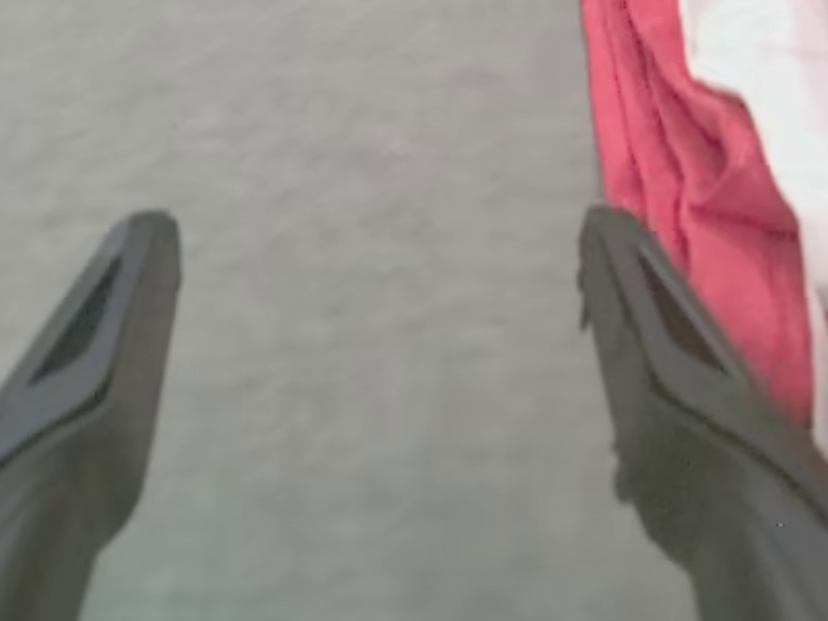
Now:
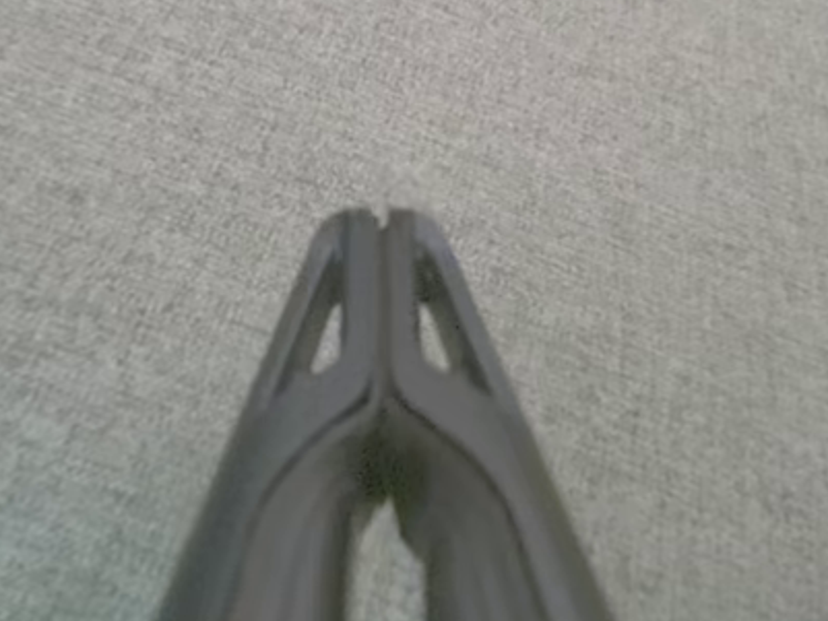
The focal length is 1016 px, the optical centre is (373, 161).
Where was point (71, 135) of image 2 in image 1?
out of view
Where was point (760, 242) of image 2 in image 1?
[289, 374]
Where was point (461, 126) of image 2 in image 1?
out of view
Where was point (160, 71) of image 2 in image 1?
out of view
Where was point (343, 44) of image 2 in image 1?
out of view
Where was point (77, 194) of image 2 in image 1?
out of view
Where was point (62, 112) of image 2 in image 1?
out of view
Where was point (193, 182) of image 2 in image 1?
out of view
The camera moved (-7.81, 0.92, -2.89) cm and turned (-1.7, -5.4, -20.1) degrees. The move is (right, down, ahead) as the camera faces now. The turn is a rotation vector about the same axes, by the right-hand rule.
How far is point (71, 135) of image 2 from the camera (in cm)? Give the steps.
In image 1: out of view, so can't triangulate
Depth by eye ~ 15.9 cm
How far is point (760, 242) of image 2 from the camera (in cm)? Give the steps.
In image 1: (289, 374)
Lens distortion: small
Without the rotation = (289, 374) rotated by (1.7, 5.4, 20.1) degrees = (321, 317)
Shift in x = 321 - 760 = -439 px
Pixels from centre = 321 - 373 = -52 px
Depth = (focal length * move right - pixels from centre * move ahead) / shift = (1016 * (-7.81) - (-52) * (-2.89)) / (-439) = (-7934.96 - 150.28) / (-439) = -8085.24 / (-439) = 18.4 cm
